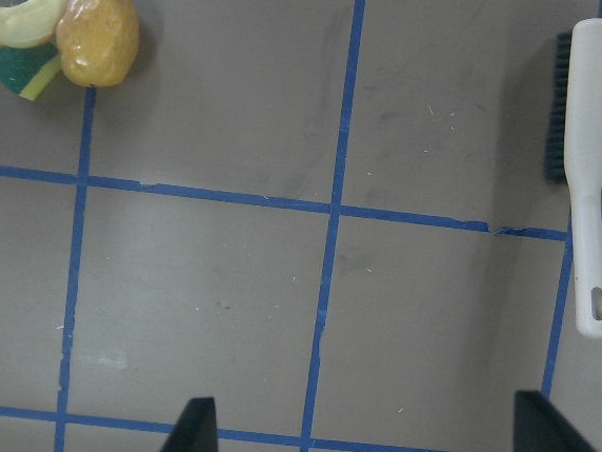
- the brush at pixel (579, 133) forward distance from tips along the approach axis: 27.8 cm.
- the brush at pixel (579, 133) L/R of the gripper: Right.
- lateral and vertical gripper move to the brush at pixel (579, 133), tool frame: 20.6 cm right, then 11.3 cm up.
